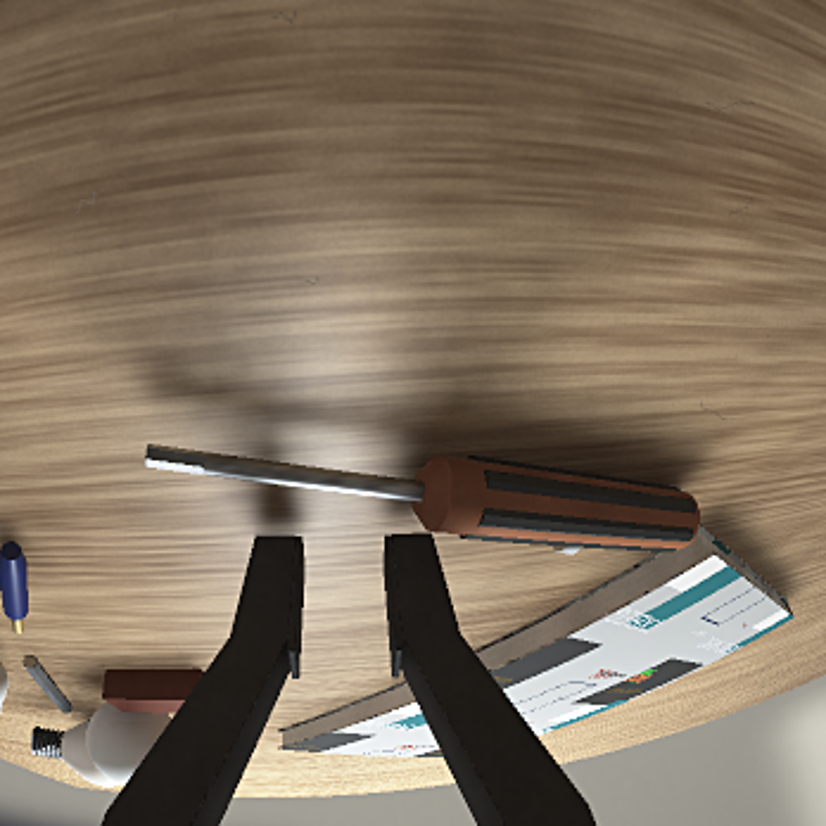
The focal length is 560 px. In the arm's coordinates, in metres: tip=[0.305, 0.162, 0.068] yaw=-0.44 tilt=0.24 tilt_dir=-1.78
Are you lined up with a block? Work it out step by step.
Block: at (148, 689)
Going straight down, the gripper lands at: (342, 531)
Offset right in the image: about -0.075 m
Offset up in the image: about -0.093 m
Image right, in the arm's axes = (cos(yaw), sin(yaw)) = (cos(-0.44), sin(-0.44)) = (0.905, -0.426)
Image up, in the arm's axes = (-sin(yaw), cos(yaw)) = (0.426, 0.905)
Move = offset right * image right + offset up * image up = -0.075 * (0.905, -0.426) + (-0.093) * (0.426, 0.905) = (-0.107, -0.052) m
Target = tip + move = (0.305, 0.162) + (-0.107, -0.052) = (0.198, 0.110) m
Distance to move = sqrt((-0.107)^2 + (-0.052)^2) = 0.119 m
Lined up (within 0.02 m)? 0.119 >= 0.02, so no
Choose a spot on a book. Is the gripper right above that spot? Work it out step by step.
Book: at (585, 651)
Going straight down, the gripper lands at: (342, 531)
Offset right in the image: about 0.087 m
Offset up in the image: about -0.079 m
Image right, in the arm's axes = (cos(yaw), sin(yaw)) = (cos(-0.44), sin(-0.44)) = (0.905, -0.426)
Image up, in the arm's axes = (-sin(yaw), cos(yaw)) = (0.426, 0.905)
Move = offset right * image right + offset up * image up = 0.087 * (0.905, -0.426) + (-0.079) * (0.426, 0.905) = (0.045, -0.109) m
Target = tip + move = (0.305, 0.162) + (0.045, -0.109) = (0.350, 0.053) m
Distance to move = sqrt(0.045^2 + (-0.109)^2) = 0.118 m
Lined up (within 0.02 m)? 0.118 >= 0.02, so no
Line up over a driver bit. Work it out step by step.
Driver bit: at (46, 682)
Going straight down, the gripper lands at: (342, 531)
Offset right in the image: about -0.125 m
Offset up in the image: about -0.102 m
Image right, in the arm's axes = (cos(yaw), sin(yaw)) = (cos(-0.44), sin(-0.44)) = (0.905, -0.426)
Image up, in the arm's axes = (-sin(yaw), cos(yaw)) = (0.426, 0.905)
Move = offset right * image right + offset up * image up = -0.125 * (0.905, -0.426) + (-0.102) * (0.426, 0.905) = (-0.157, -0.039) m
Target = tip + move = (0.305, 0.162) + (-0.157, -0.039) = (0.148, 0.123) m
Distance to move = sqrt((-0.157)^2 + (-0.039)^2) = 0.162 m
Lined up already (within 0.02 m)? 0.162 >= 0.02, so no
